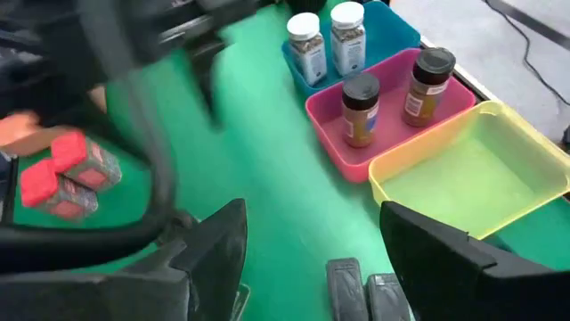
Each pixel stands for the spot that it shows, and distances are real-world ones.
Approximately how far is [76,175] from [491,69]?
1.848m

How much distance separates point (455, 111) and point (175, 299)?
0.424m

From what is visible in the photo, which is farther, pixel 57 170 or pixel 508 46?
pixel 508 46

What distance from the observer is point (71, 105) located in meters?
0.177

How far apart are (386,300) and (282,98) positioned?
354mm

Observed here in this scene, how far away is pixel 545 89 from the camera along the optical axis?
1.405m

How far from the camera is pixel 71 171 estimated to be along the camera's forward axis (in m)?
0.413

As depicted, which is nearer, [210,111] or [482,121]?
[210,111]

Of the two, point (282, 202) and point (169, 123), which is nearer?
point (282, 202)

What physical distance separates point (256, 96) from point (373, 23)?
24.0cm

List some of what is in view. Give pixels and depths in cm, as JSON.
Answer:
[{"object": "yellow bin", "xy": [481, 169], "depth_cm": 37.3}, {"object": "pink bin", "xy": [392, 111], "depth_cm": 44.2}, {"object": "blue bin", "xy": [383, 31], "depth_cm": 49.7}]

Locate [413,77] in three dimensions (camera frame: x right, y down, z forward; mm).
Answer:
(157, -108, 362)

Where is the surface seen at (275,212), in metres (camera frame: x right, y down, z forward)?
(-0.019, 0.069, 0.400)

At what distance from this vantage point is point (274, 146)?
454 mm

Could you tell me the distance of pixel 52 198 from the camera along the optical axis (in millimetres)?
393

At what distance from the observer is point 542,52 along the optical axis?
4.990ft

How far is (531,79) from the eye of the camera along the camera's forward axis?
1.449m

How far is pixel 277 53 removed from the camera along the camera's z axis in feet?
1.837
